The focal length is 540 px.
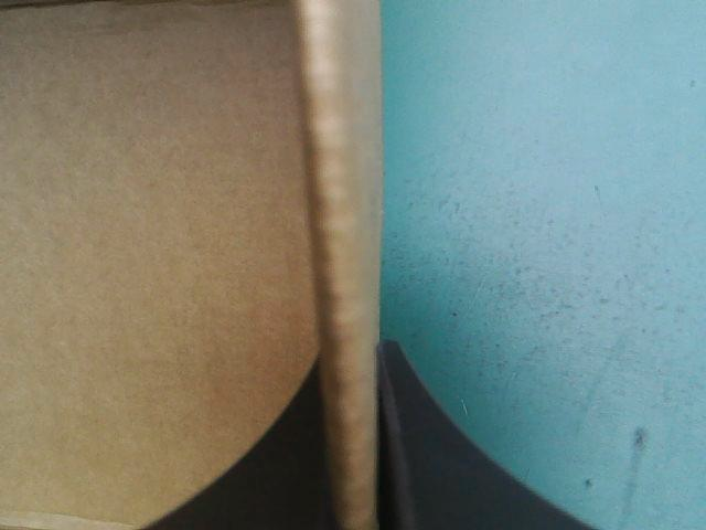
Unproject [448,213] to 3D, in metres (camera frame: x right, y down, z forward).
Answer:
(0.065, -0.017, 0.365)

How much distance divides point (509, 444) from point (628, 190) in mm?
170

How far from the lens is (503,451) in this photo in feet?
1.06

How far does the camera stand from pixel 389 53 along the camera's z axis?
0.40 metres

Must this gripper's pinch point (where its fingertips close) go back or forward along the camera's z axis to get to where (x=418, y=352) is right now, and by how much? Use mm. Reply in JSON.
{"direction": "forward", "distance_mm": 227}

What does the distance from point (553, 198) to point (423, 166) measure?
3.45 inches

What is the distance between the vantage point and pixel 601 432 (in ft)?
1.02

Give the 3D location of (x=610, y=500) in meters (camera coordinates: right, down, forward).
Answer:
(0.142, 0.143, 0.302)

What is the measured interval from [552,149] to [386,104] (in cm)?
11.9

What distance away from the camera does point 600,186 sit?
0.34m

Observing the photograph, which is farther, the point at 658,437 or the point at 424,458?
the point at 658,437

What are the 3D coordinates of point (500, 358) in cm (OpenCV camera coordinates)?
(9.1, 7.3, 33.5)

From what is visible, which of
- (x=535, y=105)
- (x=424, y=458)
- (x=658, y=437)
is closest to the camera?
(x=424, y=458)

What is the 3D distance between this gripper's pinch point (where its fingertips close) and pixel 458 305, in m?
0.24

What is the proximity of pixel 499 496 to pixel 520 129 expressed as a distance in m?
0.33

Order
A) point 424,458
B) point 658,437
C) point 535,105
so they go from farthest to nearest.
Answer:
point 535,105 > point 658,437 > point 424,458

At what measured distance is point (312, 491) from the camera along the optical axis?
2.67 inches

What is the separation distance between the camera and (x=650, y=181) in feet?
1.10

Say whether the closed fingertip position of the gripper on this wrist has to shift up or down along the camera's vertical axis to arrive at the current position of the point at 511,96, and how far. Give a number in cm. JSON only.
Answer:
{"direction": "up", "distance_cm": 12.9}

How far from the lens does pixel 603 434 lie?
12.21 inches

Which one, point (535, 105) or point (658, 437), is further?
point (535, 105)

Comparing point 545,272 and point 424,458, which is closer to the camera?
point 424,458

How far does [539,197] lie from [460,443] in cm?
29.5

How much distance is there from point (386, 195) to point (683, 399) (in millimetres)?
212

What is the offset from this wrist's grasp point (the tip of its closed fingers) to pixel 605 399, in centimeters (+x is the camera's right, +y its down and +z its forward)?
(14.3, 5.9, 19.2)

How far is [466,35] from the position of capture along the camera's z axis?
1.277ft

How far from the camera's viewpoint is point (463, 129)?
375 mm
